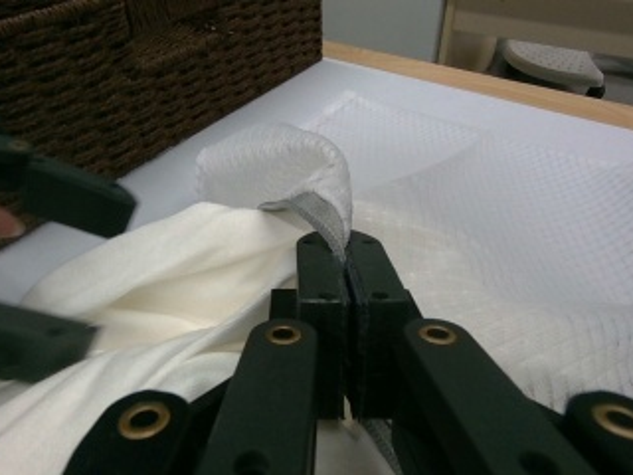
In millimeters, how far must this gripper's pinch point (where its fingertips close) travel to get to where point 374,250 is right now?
14

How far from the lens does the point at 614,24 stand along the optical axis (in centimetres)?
115.4

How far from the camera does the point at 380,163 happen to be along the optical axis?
0.323 metres

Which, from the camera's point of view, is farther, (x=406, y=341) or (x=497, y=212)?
(x=497, y=212)

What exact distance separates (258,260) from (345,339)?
0.250ft

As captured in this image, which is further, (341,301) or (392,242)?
(392,242)

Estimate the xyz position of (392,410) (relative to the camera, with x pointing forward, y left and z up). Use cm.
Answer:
(8.0, -1.4, -3.2)

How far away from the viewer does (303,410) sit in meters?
0.052

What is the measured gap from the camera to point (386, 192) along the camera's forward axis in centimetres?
29.7

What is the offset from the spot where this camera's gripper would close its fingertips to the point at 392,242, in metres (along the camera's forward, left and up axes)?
(0.143, -0.041, 0.004)

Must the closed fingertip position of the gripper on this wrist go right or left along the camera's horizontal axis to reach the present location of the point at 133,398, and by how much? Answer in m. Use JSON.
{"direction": "left", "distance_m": 0.028}

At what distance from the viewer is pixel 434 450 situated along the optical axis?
0.202 ft

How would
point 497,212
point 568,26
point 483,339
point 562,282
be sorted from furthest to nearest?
point 568,26 > point 497,212 > point 562,282 > point 483,339

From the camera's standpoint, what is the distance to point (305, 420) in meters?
0.051

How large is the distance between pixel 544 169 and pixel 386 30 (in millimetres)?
1324

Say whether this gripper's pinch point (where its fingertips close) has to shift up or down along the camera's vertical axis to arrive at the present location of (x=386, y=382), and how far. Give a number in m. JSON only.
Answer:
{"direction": "down", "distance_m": 0.020}

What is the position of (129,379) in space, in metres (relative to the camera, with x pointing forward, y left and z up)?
(0.103, 0.046, -0.035)

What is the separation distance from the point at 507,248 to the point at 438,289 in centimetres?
5.7

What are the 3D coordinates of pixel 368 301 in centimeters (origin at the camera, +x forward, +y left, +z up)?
(7.8, -0.9, -1.2)

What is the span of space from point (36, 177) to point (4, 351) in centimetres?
8.7

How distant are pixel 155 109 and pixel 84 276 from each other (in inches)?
8.29

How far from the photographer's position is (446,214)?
27.7 cm

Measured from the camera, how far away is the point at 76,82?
26.7 cm

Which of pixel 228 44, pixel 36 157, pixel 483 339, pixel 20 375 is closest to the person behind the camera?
pixel 20 375

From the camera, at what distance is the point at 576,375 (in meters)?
0.191

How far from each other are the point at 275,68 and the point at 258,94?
1.29 inches

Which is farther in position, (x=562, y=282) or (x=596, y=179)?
(x=596, y=179)
